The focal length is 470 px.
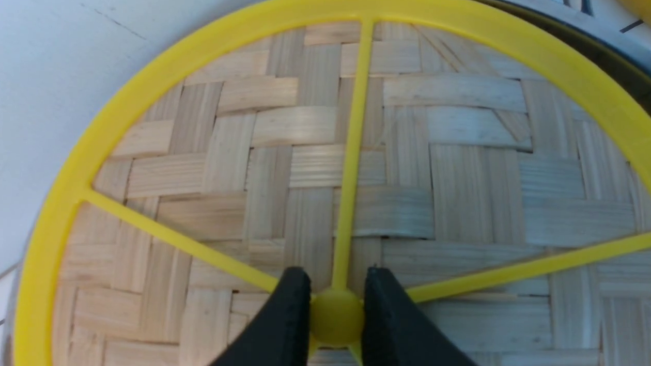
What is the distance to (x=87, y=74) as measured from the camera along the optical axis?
0.178 meters

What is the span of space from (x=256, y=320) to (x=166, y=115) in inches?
3.32

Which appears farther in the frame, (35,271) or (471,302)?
(35,271)

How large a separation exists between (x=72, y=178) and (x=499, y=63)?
0.137 metres

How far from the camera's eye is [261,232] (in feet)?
0.442

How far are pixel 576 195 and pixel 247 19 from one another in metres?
0.114

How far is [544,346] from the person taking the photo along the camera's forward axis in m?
0.116

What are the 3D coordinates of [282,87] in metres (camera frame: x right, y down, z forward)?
(-0.013, -0.030, 0.145)

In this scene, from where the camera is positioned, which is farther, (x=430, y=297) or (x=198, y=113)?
(x=198, y=113)

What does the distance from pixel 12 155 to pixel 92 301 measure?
87mm

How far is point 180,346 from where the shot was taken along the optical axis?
0.417ft

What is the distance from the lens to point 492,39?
145 millimetres

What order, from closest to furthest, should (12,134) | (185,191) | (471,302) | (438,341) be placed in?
(438,341), (471,302), (185,191), (12,134)

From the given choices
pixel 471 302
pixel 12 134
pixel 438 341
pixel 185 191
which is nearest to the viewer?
pixel 438 341

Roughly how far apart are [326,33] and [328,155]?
0.135ft

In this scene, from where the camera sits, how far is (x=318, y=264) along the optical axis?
12.8 centimetres

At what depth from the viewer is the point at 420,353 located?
0.078 m

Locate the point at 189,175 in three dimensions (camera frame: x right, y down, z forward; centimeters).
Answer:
(-4.1, -0.2, 14.2)

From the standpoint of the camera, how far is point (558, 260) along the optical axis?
12.1cm

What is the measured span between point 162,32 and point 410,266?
13.3cm

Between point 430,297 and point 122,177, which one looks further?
point 122,177

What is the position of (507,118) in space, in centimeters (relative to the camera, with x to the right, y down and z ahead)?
(5.4, -1.9, 14.0)

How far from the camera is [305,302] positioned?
99mm
